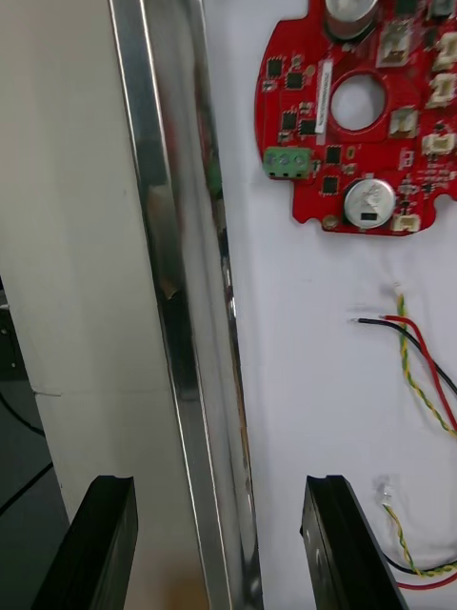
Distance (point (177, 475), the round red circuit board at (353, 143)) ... 0.17 m
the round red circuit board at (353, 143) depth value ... 0.13 m
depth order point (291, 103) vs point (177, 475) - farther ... point (177, 475)
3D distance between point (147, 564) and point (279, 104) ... 0.25 m
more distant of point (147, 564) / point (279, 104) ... point (147, 564)
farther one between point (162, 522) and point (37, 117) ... point (162, 522)
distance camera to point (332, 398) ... 0.17 m
